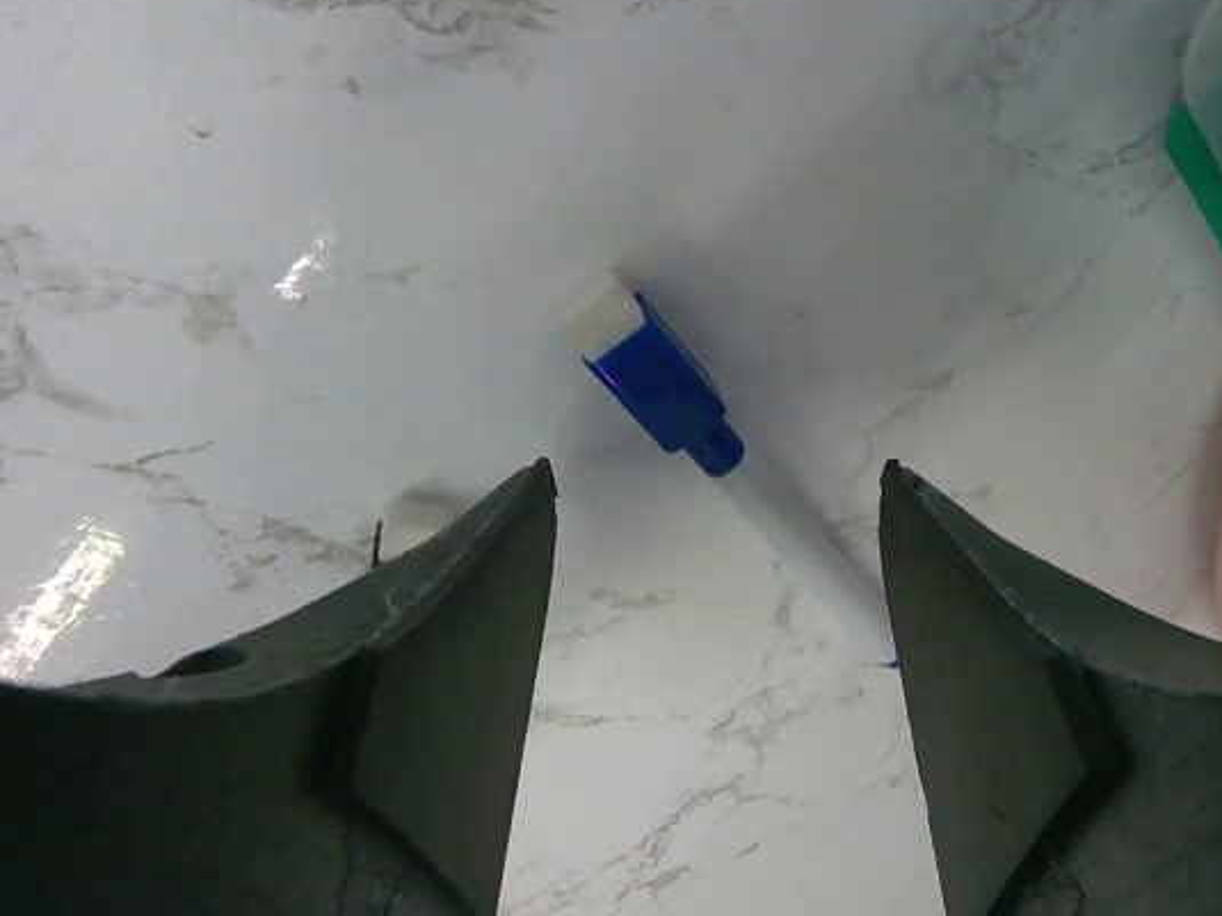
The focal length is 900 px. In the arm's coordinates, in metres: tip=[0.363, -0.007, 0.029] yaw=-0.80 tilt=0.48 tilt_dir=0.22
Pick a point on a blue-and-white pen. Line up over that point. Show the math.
Blue-and-white pen: at (626, 343)
Where the gripper would land: (705, 474)
Offset right in the picture ≈ -0.012 m
Offset up in the picture ≈ 0.027 m
Picture right, in the arm's axes = (cos(yaw), sin(yaw)) = (cos(-0.80), sin(-0.80)) = (0.697, -0.717)
Picture up, in the arm's axes = (-sin(yaw), cos(yaw)) = (0.717, 0.697)
Move = offset right × picture right + offset up × picture up = -0.012 × (0.697, -0.717) + 0.027 × (0.717, 0.697) = (0.011, 0.027) m
Target = tip + move = (0.363, -0.007) + (0.011, 0.027) = (0.374, 0.020) m
Length of the move = √(0.011² + 0.027²) = 0.029 m
Lined up before moving (within 0.02 m)? 0.029 ≥ 0.02, so no
